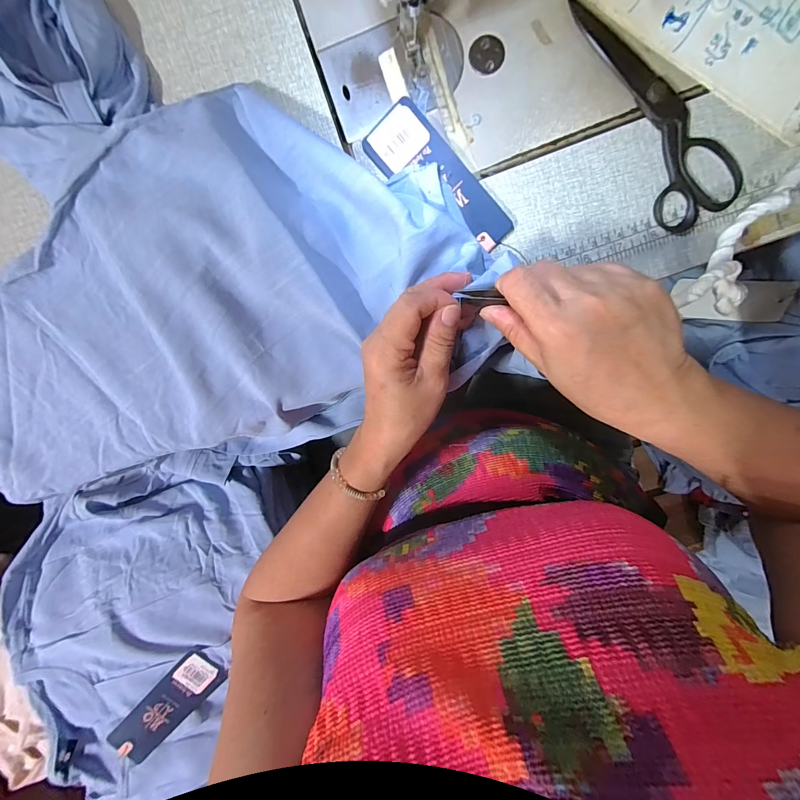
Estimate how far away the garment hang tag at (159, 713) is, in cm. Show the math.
Edge pixels: (213, 660), (120, 756)
Physical size ≈ 13.9 cm
Size in the image = √((213 - 120)² + (756 - 660)²) = 134 px
Focal length ≈ 360 px
Distance = focal length · physical size / size in the image = 360 · 13.9 / 134 = 37.3 cm
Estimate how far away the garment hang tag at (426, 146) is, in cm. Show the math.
Edge pixels: (381, 118), (492, 250)
Physical size ≈ 12.7 cm
Size in the image = √((492 - 381)² + (250 - 118)²) = 172 px
Distance = focal length · physical size / size in the image = 360 · 12.7 / 172 = 26.6 cm
